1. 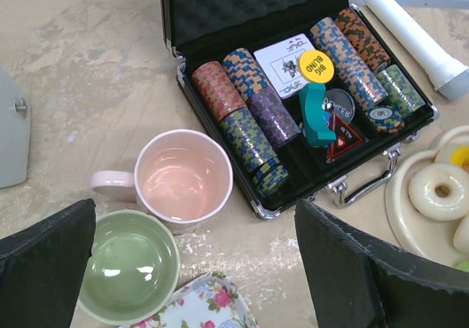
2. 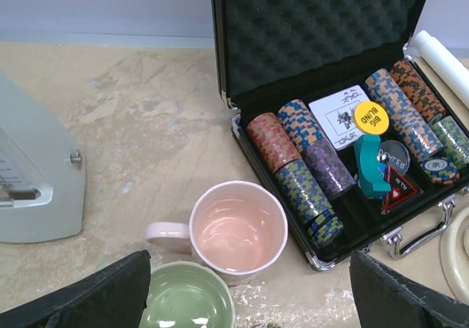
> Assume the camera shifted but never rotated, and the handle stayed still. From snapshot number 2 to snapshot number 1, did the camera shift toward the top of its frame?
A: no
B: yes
A
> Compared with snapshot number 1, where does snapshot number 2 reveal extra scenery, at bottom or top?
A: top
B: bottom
A
